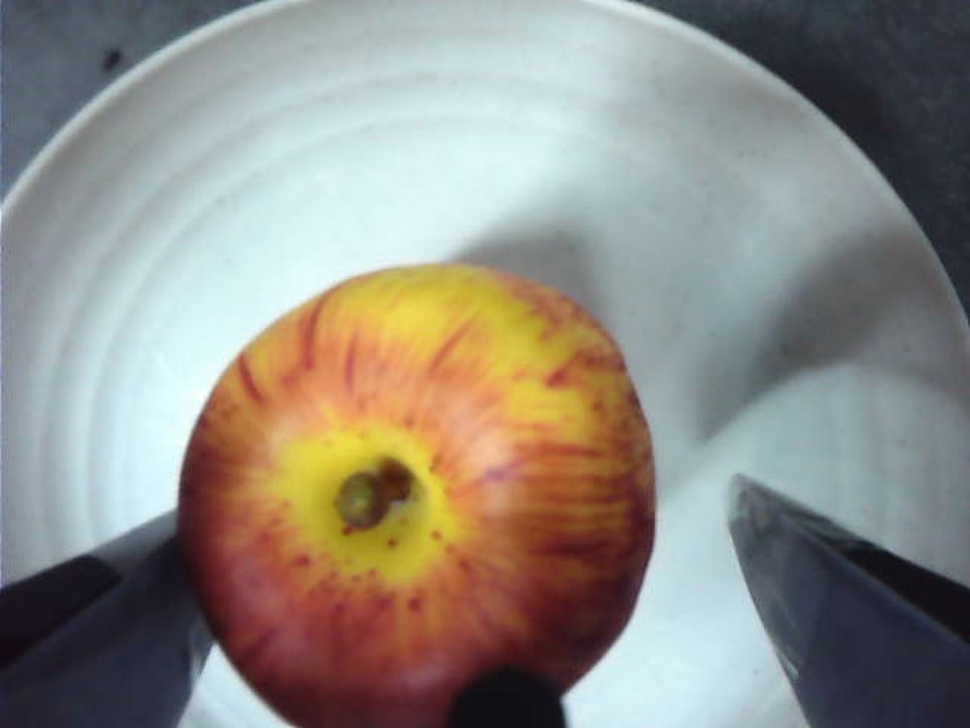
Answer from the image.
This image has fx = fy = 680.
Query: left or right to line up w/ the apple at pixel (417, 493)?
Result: left
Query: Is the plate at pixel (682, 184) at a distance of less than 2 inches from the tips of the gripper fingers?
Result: no
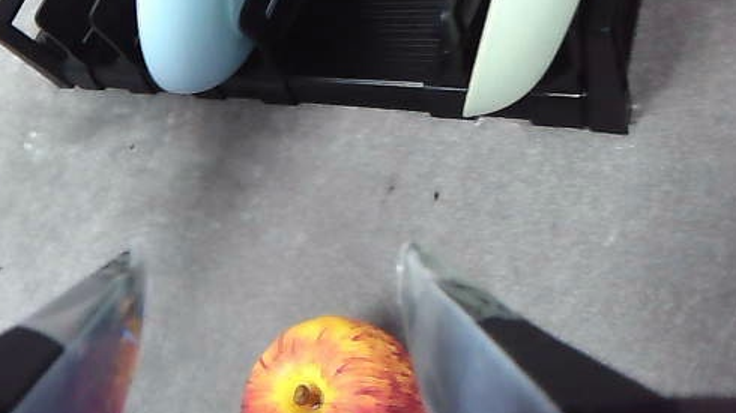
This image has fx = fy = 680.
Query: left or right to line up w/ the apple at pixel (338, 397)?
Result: right
